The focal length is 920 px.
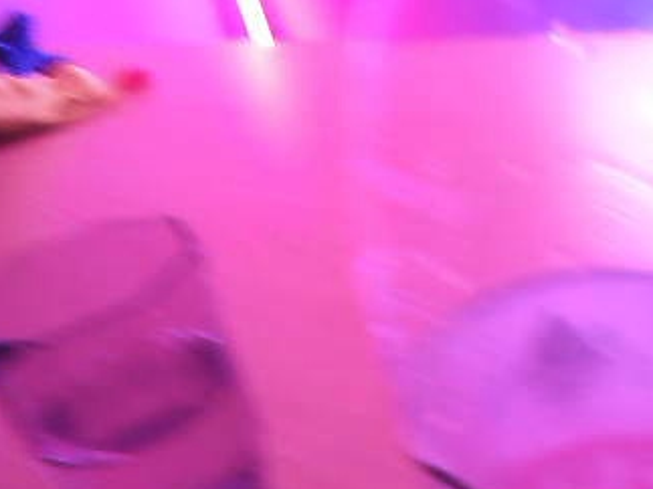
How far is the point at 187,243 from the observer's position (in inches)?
12.19

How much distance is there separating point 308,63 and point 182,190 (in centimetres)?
26.6

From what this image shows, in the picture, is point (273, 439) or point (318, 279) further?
point (318, 279)

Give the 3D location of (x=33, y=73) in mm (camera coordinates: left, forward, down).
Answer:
(300, 986, -176)

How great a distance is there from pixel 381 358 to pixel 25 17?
0.774 meters

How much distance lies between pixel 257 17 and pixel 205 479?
90.55 inches

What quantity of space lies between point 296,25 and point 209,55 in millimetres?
1516

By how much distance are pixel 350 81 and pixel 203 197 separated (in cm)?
20.9

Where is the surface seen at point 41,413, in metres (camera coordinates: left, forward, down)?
(0.084, 0.283, 0.050)

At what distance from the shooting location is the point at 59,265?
33.6cm

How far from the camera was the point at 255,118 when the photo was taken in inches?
29.93

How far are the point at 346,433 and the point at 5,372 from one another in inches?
5.49

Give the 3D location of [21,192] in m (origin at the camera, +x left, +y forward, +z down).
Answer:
(0.237, 0.746, -0.040)

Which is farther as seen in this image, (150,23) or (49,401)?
(150,23)

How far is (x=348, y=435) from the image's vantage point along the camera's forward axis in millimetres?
364

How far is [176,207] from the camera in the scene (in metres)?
0.632

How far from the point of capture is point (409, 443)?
1.144 feet

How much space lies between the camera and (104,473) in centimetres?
29.7

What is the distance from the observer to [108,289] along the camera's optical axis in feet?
1.121

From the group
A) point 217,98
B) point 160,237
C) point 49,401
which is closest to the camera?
point 49,401

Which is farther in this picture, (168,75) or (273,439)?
(168,75)

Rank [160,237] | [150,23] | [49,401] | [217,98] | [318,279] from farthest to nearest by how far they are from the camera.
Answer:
[150,23] → [217,98] → [318,279] → [160,237] → [49,401]

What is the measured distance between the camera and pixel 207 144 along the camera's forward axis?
73.5cm
